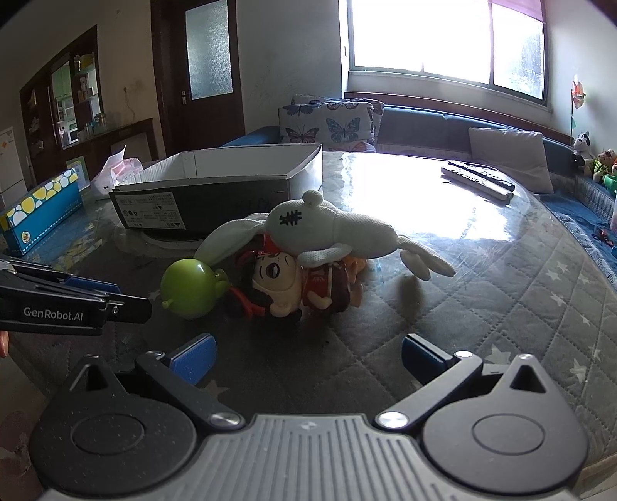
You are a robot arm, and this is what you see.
**Please tell me the depth of the spot at (429,211) as seen from the camera. Answer in meters.**
0.384

**Which is further off, the spot at (252,160) or the spot at (233,100)?**
spot at (233,100)

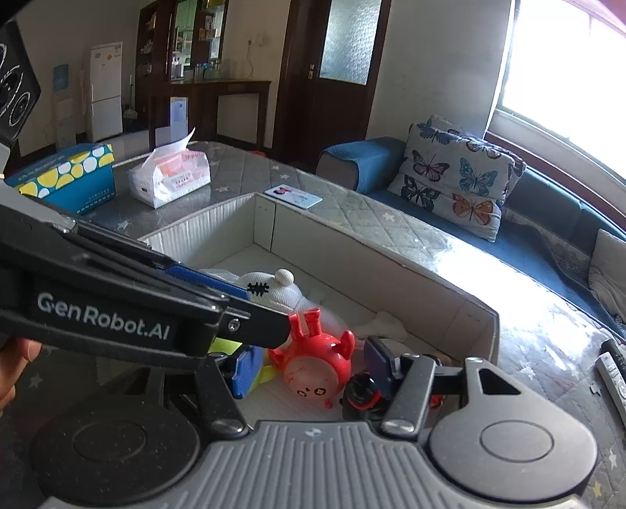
**Please tell me the depth of the spot at (445,82) as seen from the camera. Answer in meters.**
1.416

**Which is further off, the spot at (173,305) or the spot at (250,98)?**
spot at (250,98)

